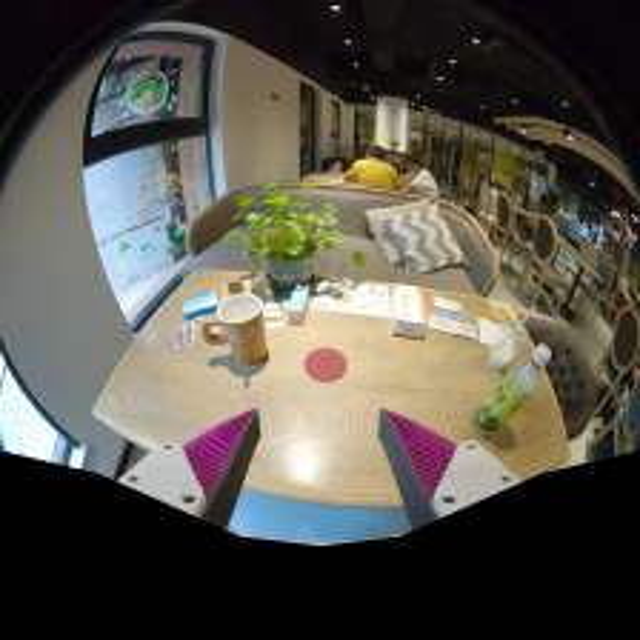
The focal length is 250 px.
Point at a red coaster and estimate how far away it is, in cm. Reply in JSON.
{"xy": [324, 364], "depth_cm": 52.3}
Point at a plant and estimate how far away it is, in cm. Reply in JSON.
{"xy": [290, 230], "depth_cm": 59.0}
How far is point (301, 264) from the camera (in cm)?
64.3
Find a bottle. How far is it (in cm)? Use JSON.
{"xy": [521, 384], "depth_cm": 29.3}
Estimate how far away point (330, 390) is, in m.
0.476
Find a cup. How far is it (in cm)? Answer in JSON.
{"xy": [238, 324], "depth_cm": 42.1}
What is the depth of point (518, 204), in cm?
373.9
